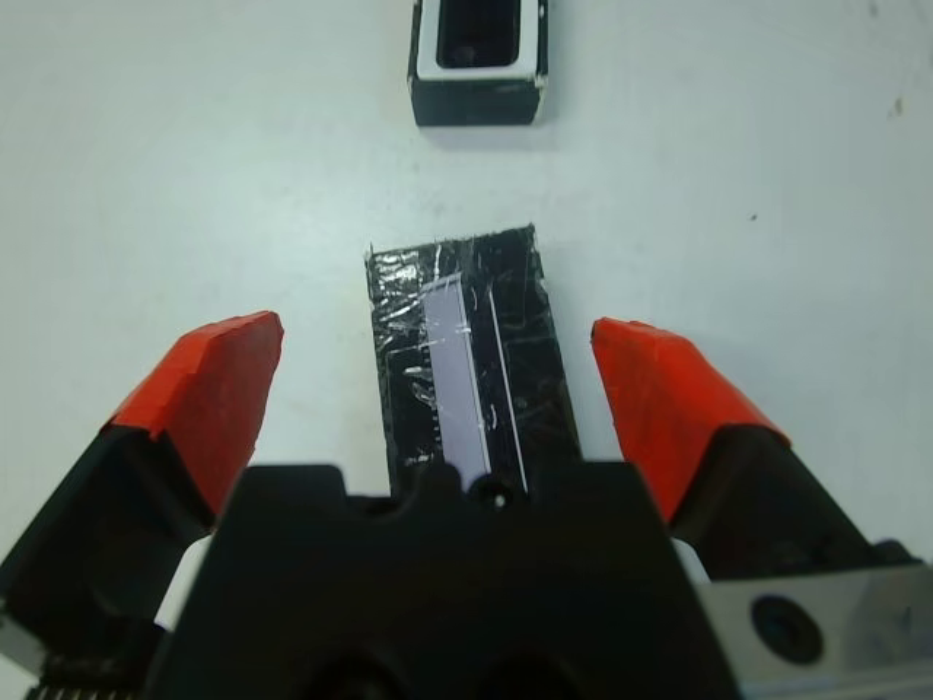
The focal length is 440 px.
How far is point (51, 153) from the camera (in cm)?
19.7
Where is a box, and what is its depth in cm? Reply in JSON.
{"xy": [478, 60], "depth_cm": 15.4}
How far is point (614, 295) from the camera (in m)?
0.156
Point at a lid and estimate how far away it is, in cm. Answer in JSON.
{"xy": [462, 343], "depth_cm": 13.6}
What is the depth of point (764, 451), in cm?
6.9
